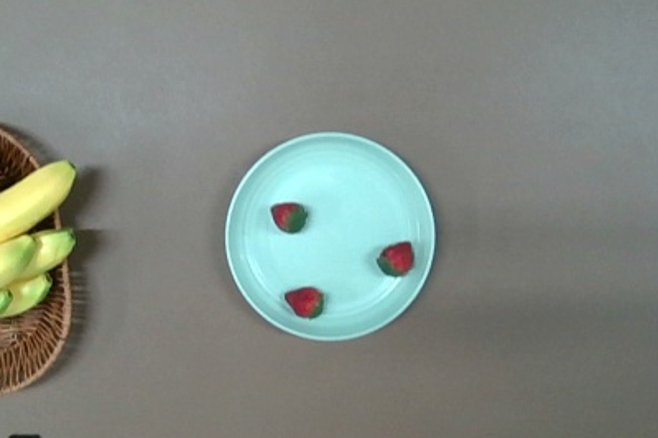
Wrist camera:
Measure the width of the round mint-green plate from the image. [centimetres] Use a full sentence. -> The real width of the round mint-green plate is roughly 19.8 cm.
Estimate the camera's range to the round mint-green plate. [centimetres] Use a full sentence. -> The round mint-green plate lies at roughly 61.9 cm from the camera.
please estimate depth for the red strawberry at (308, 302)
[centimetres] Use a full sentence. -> The red strawberry at (308, 302) lies at roughly 61.3 cm from the camera.
